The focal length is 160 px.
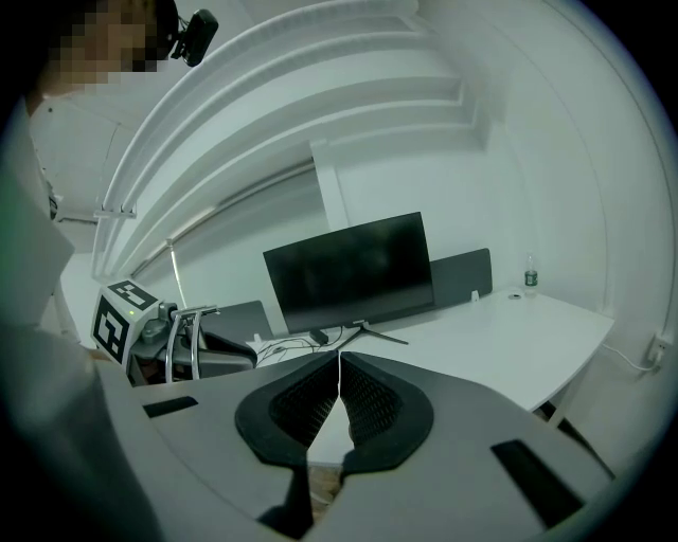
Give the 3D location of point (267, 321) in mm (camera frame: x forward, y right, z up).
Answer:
(815, -399, -277)

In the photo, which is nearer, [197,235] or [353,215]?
[353,215]

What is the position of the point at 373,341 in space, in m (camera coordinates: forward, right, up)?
(0.617, 0.136, -0.289)

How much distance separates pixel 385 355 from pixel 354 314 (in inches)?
7.27

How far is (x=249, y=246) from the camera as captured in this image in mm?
1047

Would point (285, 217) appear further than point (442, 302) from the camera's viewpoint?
Yes

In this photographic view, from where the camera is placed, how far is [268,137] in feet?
2.52

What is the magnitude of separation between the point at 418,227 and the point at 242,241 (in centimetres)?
112.9

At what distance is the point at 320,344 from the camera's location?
692 mm

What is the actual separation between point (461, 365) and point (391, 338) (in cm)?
27.4

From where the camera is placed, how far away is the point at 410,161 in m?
0.69

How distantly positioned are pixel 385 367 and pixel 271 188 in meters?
1.20

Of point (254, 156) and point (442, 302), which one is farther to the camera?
point (254, 156)

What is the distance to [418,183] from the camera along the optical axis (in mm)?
695

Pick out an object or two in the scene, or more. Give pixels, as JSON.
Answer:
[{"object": "lamp", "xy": [179, 340]}]

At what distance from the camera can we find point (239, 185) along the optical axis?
0.94 m

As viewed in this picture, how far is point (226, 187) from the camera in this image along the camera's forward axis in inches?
35.73

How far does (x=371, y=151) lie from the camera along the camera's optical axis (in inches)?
27.88
